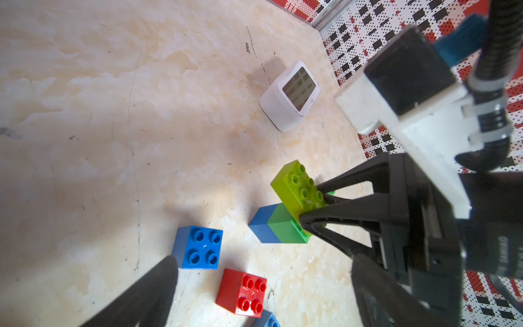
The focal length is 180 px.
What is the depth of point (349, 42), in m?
0.601
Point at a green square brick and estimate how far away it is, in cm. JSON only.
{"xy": [285, 229], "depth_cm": 19.6}
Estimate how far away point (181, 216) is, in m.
0.192
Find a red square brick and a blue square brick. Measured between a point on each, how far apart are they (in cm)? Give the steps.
Red square brick: at (241, 292), depth ≈ 17.3 cm
Blue square brick: at (198, 247), depth ≈ 15.8 cm
Gap across the image ≈ 5.8 cm
Depth gap = 17.3 - 15.8 = 1.5 cm
Straight-line distance = √(gap across the image² + depth gap²) = √(5.8² + 1.5²) = 6.0 cm
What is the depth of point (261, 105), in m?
0.317
